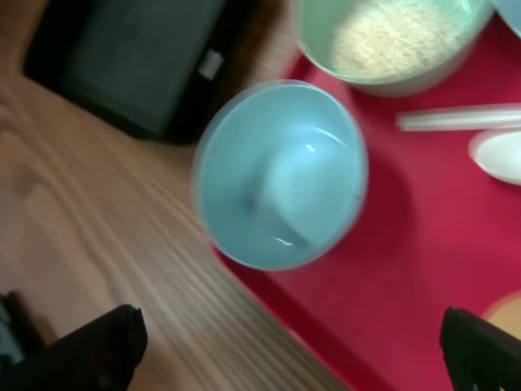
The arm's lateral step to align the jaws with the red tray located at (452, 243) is four inches to the right.
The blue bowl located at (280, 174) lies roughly seven inches from the fingertips.
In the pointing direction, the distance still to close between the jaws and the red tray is four inches.
